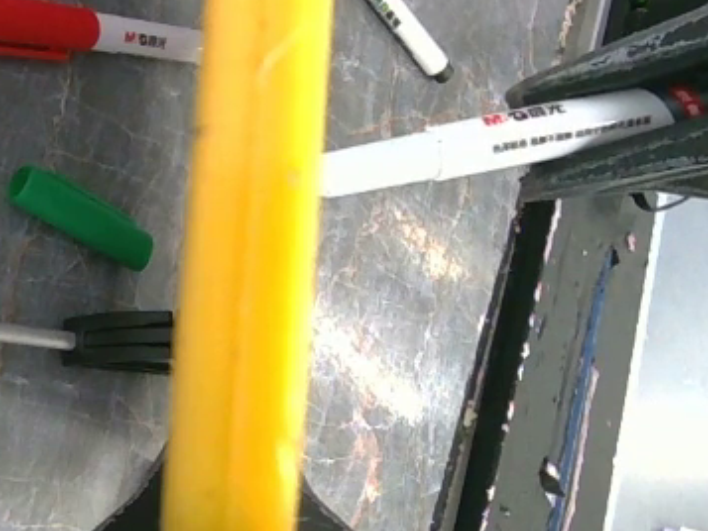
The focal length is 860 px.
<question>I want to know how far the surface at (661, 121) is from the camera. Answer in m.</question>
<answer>Approximately 0.169m.</answer>
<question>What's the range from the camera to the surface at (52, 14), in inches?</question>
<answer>Approximately 8.5in.</answer>
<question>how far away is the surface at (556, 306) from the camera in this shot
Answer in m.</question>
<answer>It's 0.458m away.</answer>
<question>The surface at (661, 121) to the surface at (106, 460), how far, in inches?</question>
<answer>6.2in or so.</answer>
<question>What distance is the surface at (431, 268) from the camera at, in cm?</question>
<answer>Depth: 36.8cm.</answer>
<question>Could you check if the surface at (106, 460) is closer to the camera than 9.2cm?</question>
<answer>no</answer>
